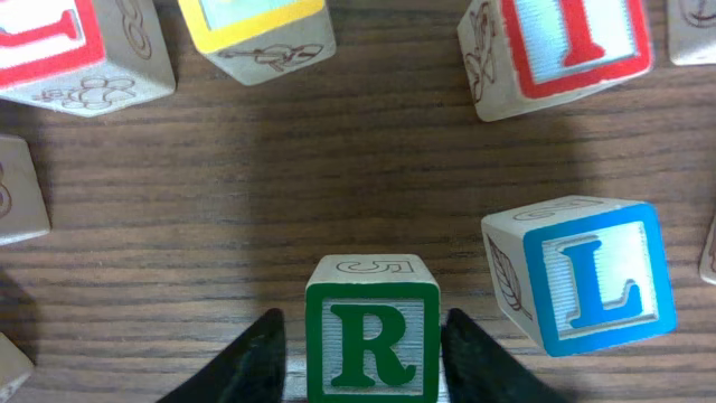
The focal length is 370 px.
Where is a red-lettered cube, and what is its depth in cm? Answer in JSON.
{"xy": [553, 49], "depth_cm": 7.7}
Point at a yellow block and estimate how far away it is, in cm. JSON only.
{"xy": [213, 40], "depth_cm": 7.7}
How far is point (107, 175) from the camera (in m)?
0.109
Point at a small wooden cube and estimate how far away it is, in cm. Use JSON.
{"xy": [371, 291], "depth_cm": 7.8}
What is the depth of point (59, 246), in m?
0.111
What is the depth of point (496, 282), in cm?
10.6
